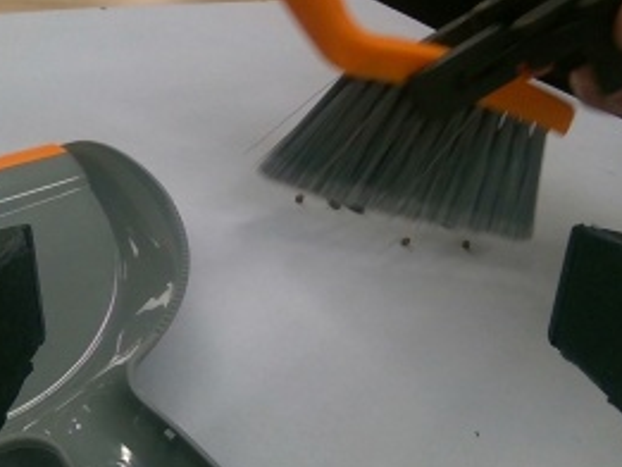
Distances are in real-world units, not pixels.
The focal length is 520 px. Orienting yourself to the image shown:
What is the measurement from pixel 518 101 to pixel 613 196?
22.2 centimetres

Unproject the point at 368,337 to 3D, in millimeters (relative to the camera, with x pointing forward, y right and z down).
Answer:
(221, 23, 43)

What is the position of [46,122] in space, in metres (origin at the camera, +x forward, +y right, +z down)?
(0.265, -0.144, -0.061)

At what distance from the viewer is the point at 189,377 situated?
177 mm

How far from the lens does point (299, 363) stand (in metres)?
0.198

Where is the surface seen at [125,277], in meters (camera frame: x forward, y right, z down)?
(0.193, -0.072, 0.017)

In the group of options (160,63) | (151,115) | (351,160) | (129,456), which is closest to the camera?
(129,456)

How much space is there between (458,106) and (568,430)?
0.447 feet

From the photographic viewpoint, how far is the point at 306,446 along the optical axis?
0.172 meters

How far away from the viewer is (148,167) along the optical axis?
0.866ft

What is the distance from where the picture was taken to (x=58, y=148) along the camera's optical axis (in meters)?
0.241

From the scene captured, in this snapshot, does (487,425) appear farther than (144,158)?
No

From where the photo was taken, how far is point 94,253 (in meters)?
0.200

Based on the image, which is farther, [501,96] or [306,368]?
[501,96]

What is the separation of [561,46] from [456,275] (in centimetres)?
11.5

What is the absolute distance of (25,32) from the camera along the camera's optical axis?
342 mm

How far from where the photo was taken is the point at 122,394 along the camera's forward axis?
5.15 inches

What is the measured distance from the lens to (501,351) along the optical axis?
0.241 m

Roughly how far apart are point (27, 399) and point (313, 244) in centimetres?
14.8

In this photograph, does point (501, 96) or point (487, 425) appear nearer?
point (487, 425)

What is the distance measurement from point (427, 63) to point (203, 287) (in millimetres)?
133

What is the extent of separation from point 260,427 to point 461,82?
157 mm

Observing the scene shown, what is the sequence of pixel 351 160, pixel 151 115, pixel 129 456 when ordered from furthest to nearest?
pixel 151 115
pixel 351 160
pixel 129 456
